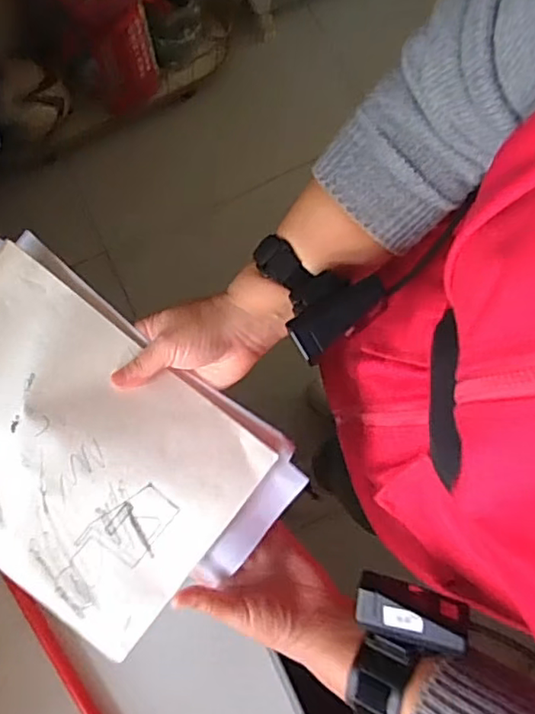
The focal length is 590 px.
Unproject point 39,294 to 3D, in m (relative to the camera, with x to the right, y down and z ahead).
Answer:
(-0.179, -0.050, 0.429)

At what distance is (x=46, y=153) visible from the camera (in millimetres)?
1355

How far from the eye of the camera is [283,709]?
0.657 m

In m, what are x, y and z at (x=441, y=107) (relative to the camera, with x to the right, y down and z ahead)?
(0.097, -0.147, 0.342)

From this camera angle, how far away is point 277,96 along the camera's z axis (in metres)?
1.577

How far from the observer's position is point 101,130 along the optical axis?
4.556 feet

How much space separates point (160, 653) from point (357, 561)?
631 mm

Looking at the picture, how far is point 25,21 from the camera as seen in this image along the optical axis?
1.101m

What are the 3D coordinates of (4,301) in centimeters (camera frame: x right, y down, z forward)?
(-20.4, -4.4, 42.2)

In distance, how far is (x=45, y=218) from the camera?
1334mm

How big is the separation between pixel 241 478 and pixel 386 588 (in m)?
0.121

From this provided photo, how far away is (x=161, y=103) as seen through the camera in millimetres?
1431

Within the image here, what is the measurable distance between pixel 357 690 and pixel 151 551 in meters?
0.165

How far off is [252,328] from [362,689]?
0.251 m

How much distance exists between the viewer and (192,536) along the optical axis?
435mm

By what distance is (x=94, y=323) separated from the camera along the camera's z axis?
17.21 inches
